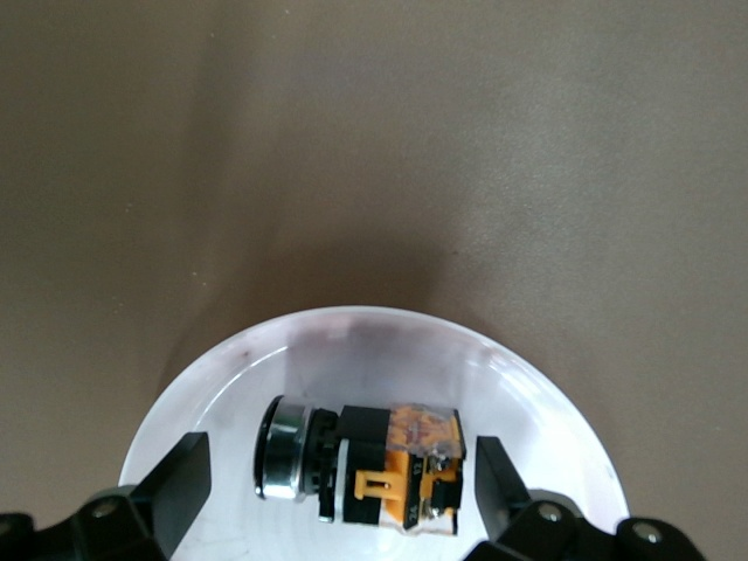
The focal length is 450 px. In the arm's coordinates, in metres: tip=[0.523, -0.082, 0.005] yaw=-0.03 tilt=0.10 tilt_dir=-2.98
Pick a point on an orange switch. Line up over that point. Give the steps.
Orange switch: at (374, 469)
Spot straight below the gripper: (347, 447)
Offset right in the image ≈ 0.012 m
Offset up in the image ≈ 0.004 m
Image right, in the arm's axes = (cos(yaw), sin(yaw)) = (cos(-0.03), sin(-0.03)) = (1.000, -0.030)
Image up, in the arm's axes = (-sin(yaw), cos(yaw)) = (0.030, 1.000)
Move = offset right * image right + offset up * image up = 0.012 * (1.000, -0.030) + 0.004 * (0.030, 1.000) = (0.012, 0.004) m
Target = tip + move = (0.523, -0.082) + (0.012, 0.004) = (0.535, -0.078) m
Distance to move = sqrt(0.012^2 + 0.004^2) = 0.013 m
Lined up to begin with (within 0.02 m)? 0.013 < 0.02, so yes
